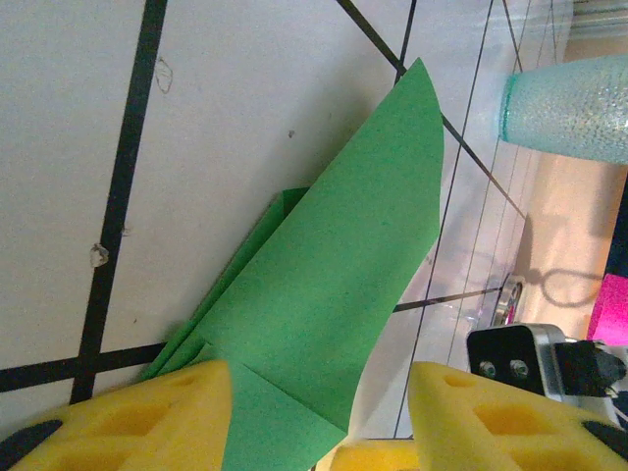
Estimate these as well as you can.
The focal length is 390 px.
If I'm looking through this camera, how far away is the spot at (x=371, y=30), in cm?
around 12.8 centimetres

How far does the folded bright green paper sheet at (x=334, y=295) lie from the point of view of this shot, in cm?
around 12.5 centimetres

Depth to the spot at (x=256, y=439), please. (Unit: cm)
around 11.2 centimetres

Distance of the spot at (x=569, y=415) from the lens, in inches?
around 2.6 inches

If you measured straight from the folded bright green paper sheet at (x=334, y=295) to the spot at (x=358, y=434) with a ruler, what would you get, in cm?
around 10.4 centimetres

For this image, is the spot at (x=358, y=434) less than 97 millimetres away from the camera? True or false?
false

